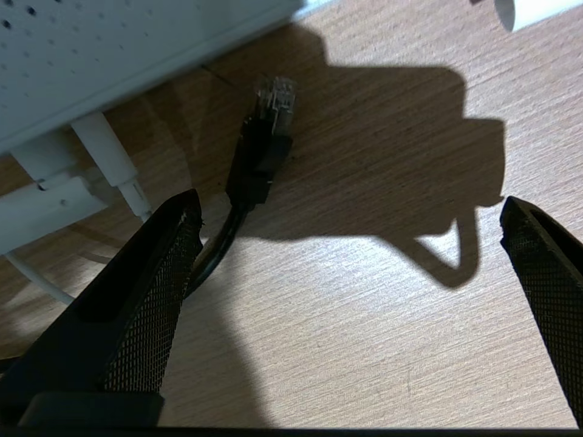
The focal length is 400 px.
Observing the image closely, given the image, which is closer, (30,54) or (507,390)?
(30,54)

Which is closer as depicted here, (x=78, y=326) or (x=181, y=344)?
(x=78, y=326)

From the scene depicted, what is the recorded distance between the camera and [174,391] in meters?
0.173

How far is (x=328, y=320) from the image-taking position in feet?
0.506

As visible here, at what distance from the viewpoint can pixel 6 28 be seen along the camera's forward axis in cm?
8.4

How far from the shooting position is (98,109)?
97 millimetres

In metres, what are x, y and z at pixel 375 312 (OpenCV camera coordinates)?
(0.033, 0.037, 0.151)

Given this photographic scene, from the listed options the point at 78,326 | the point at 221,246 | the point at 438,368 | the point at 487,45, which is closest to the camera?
the point at 78,326

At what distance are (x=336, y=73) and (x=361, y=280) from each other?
0.074 metres

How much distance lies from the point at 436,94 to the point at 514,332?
101mm

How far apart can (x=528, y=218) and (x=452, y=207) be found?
0.034 m

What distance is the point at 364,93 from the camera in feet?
0.393

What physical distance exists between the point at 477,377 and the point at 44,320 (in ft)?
0.591

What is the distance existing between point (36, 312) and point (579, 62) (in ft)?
0.689

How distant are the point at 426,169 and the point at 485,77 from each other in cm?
3.2

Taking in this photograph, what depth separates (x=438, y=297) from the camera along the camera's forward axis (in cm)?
14.7

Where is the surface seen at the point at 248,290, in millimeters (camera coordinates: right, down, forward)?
(-16, 27, 151)

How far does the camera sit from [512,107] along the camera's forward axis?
4.63 inches

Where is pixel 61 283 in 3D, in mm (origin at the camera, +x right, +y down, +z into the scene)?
(-87, 25, 154)

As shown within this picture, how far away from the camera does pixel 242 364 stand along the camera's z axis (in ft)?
0.543

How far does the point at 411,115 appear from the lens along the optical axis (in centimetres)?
12.1

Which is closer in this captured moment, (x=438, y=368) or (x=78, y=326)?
(x=78, y=326)

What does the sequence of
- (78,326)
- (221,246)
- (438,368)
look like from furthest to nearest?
1. (438,368)
2. (221,246)
3. (78,326)
